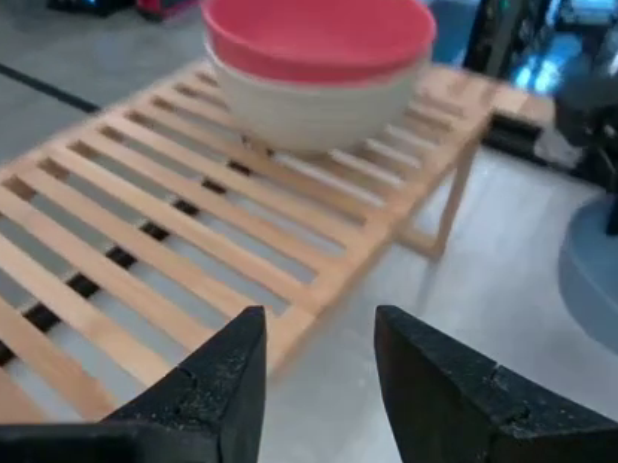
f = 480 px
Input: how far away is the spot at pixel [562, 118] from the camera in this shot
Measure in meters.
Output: about 0.378 m
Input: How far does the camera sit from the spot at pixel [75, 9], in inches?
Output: about 129.9 in
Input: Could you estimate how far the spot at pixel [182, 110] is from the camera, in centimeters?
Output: about 40.1 cm
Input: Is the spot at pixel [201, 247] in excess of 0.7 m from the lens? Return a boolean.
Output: false
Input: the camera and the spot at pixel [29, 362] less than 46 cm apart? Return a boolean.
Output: true
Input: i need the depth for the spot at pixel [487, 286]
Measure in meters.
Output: about 0.516 m
